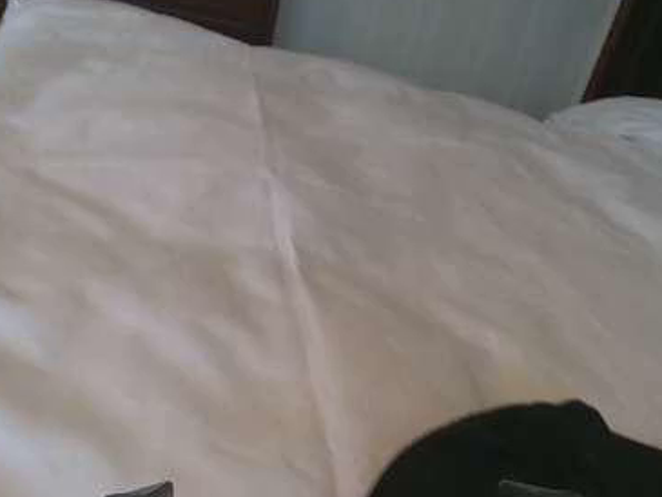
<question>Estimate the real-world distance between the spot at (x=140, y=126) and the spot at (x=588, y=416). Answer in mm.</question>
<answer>453 millimetres.</answer>
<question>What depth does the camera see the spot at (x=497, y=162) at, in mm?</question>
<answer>849 millimetres.</answer>
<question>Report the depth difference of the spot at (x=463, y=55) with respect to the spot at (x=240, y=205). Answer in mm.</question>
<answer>2868 millimetres.</answer>
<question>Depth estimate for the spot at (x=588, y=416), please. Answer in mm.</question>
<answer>341 millimetres.</answer>
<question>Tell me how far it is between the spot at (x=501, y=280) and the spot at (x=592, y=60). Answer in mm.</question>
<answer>3301 millimetres.</answer>
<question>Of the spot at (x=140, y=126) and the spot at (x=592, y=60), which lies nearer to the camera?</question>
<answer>The spot at (x=140, y=126).</answer>
